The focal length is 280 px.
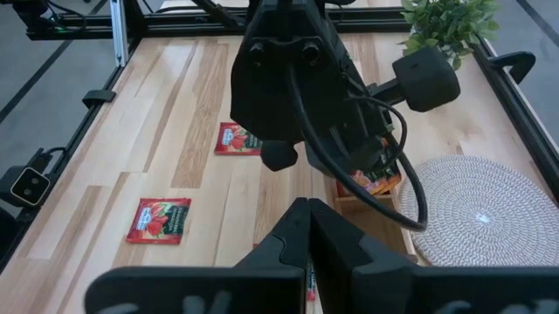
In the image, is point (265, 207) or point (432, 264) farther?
point (265, 207)

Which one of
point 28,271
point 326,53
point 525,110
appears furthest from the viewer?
point 525,110

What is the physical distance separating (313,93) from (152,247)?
0.318m

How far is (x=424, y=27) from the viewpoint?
459 mm

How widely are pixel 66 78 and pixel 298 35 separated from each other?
248.4 cm

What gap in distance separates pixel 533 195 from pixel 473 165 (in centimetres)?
7.6

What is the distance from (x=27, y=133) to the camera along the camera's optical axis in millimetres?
1718

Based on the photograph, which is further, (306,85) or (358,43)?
(358,43)

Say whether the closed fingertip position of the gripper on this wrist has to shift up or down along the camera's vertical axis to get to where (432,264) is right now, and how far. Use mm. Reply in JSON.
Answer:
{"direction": "down", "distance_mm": 105}

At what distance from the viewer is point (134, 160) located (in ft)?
1.480

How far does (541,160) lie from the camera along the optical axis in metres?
0.398

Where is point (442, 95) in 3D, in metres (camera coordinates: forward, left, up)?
(0.219, -0.127, 0.050)

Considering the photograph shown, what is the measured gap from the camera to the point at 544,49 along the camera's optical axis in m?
1.882

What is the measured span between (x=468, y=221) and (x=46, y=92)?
8.200 ft

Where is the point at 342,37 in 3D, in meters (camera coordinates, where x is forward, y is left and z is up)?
(0.624, -0.140, 0.270)

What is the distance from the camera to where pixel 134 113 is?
516mm

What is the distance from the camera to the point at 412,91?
224 mm

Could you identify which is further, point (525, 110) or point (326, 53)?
point (525, 110)

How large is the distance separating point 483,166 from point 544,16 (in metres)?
2.644

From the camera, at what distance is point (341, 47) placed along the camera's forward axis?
8.83 inches

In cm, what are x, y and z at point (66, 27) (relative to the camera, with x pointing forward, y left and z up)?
(68.5, 51.9, 32.2)

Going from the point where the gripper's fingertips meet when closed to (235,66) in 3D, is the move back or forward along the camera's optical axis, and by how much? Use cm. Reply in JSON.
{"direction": "forward", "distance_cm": 3.6}

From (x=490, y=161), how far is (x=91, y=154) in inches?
24.29

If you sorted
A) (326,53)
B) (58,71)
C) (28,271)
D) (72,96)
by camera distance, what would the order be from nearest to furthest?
(326,53) → (28,271) → (72,96) → (58,71)

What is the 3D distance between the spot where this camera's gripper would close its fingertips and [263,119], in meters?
0.071

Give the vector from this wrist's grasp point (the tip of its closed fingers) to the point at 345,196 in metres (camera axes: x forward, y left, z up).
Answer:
(0.238, -0.070, -0.027)

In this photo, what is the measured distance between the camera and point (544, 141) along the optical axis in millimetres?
409
